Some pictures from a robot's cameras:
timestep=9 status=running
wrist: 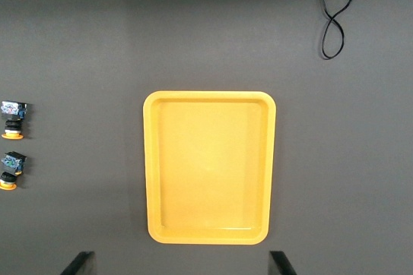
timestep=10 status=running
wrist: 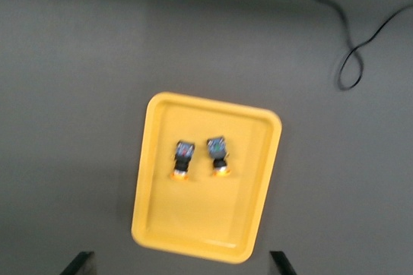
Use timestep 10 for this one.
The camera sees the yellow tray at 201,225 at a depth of 65.5 centimeters.
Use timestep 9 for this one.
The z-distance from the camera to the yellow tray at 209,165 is 64.3 centimeters.
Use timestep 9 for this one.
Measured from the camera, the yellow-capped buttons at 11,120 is 61.2 centimeters away.
